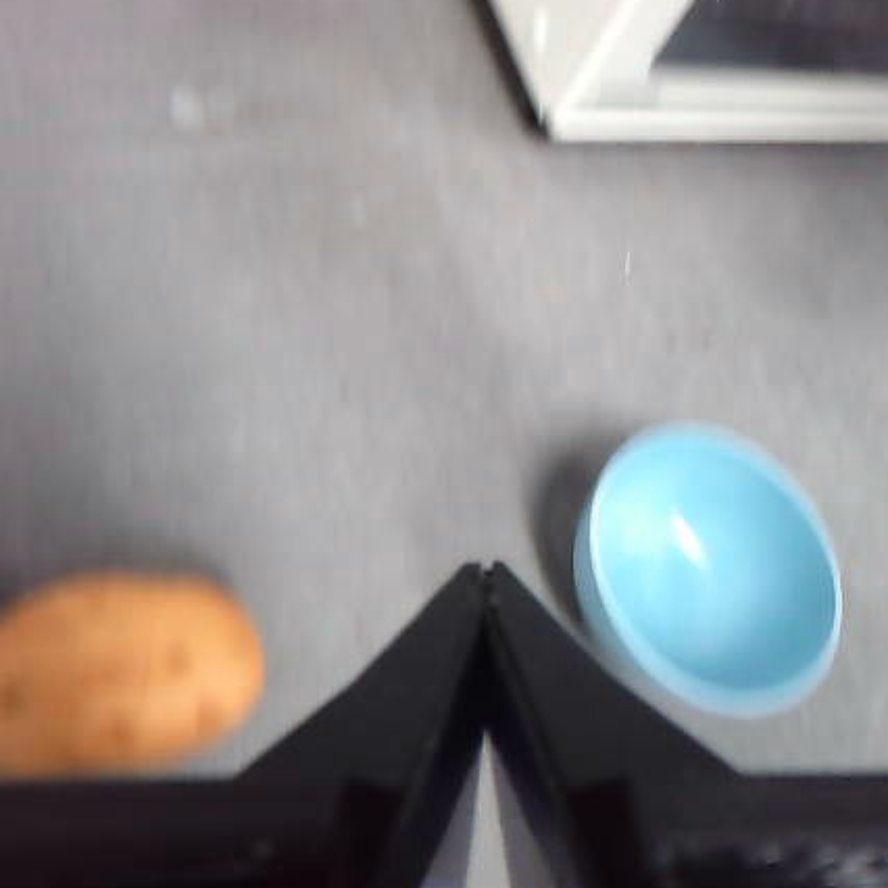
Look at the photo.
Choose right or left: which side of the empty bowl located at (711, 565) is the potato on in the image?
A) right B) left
B
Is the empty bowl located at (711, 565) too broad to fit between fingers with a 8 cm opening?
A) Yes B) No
A
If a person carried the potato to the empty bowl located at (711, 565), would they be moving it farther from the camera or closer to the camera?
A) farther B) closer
A
